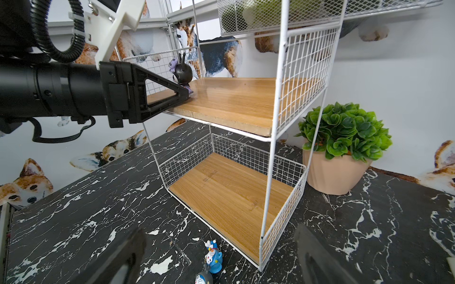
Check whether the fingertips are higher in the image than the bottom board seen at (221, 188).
no

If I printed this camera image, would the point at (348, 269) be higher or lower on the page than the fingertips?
lower

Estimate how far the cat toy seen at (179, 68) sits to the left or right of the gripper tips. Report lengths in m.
left by 0.067 m

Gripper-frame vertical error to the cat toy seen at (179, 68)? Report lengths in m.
up by 0.075 m

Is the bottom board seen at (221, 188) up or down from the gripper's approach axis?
down

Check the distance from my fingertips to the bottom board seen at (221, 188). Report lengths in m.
about 0.331 m

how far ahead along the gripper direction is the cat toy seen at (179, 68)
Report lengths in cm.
about 20.6 cm

